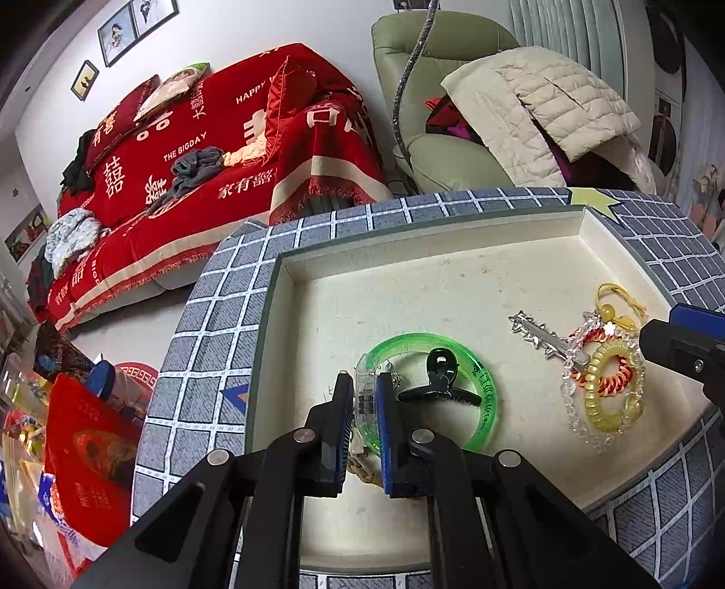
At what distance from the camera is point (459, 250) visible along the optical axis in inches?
8.80

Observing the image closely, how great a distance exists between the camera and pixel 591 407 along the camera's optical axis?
110mm

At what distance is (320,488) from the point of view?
0.216 feet

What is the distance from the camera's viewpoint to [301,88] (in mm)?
729

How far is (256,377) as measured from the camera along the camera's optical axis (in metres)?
0.14

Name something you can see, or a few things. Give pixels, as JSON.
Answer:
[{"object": "red packet", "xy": [86, 453]}, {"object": "clear plastic clip", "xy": [362, 389]}, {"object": "translucent green bangle", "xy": [485, 389]}]

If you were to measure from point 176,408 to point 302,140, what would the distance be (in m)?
0.71

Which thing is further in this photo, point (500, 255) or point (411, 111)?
point (411, 111)

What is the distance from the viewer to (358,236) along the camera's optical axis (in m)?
0.21

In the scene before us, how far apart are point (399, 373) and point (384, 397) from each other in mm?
62

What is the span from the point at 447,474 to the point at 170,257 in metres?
1.15

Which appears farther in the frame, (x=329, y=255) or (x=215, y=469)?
(x=329, y=255)

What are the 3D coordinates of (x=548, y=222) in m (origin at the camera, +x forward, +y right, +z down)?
(0.206, 0.166, -0.080)

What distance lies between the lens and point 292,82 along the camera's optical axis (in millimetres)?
678

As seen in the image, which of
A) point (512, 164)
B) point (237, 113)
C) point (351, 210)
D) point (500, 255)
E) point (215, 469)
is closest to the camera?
point (215, 469)

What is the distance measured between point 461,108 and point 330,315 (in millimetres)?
651

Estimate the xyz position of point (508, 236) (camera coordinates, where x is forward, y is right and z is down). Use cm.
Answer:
(21.6, 12.4, -6.4)

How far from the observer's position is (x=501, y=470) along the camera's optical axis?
62 mm
